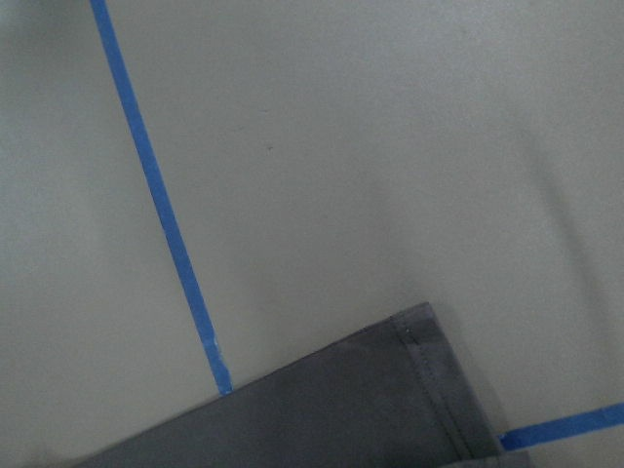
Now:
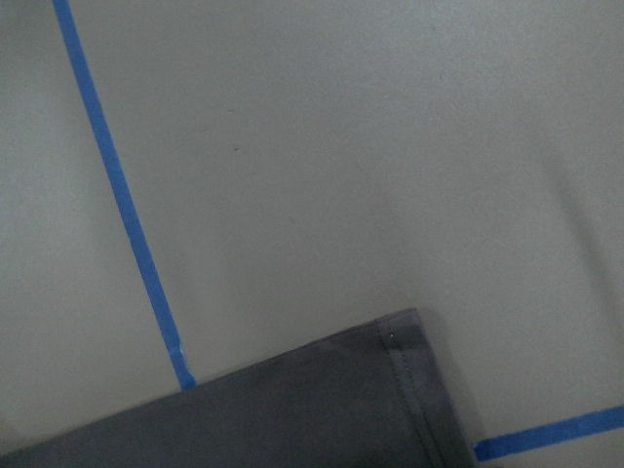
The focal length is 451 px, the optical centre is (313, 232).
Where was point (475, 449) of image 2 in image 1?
[502, 440]
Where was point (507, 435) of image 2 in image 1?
[534, 425]
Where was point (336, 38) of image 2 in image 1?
[368, 41]
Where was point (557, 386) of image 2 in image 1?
[583, 378]
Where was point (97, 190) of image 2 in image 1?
[132, 187]
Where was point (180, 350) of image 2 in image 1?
[214, 342]
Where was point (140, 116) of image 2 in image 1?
[176, 116]
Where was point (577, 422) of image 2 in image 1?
[603, 413]
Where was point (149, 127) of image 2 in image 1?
[184, 126]
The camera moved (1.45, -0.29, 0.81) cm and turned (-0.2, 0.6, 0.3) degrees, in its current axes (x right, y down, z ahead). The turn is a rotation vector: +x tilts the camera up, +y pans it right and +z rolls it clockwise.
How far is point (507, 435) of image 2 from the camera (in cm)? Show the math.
In image 1: (534, 425)
Lens distortion: small
Without the rotation = (534, 425) rotated by (0.2, -0.6, -0.3) degrees = (529, 421)
Disparity in x = 529 - 507 = 22 px
Pixels from centre = 529 - 313 = 216 px
Depth = (focal length * move right - pixels from centre * move ahead) / disparity = (451 * 1.45 - 216 * 0.81) / 22 = (653.95 - 174.96) / 22 = 478.99 / 22 = 21.8 cm
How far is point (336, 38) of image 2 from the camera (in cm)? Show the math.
In image 1: (368, 41)
Lens distortion: small
Without the rotation = (368, 41) rotated by (0.2, -0.6, -0.3) degrees = (362, 39)
Disparity in x = 362 - 336 = 26 px
Pixels from centre = 362 - 313 = 49 px
Depth = (focal length * move right - pixels from centre * move ahead) / disparity = (451 * 1.45 - 49 * 0.81) / 26 = (653.95 - 39.69) / 26 = 614.26 / 26 = 23.6 cm
